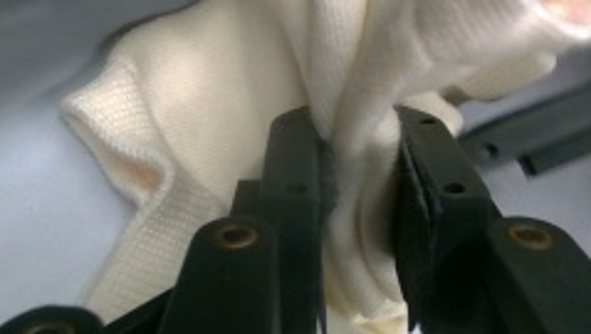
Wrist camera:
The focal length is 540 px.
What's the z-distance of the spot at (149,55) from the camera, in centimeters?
9.6 cm
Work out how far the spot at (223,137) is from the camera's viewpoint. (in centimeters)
9.7 cm
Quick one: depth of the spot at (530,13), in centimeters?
6.6 cm
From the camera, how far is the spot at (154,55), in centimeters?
9.6 cm
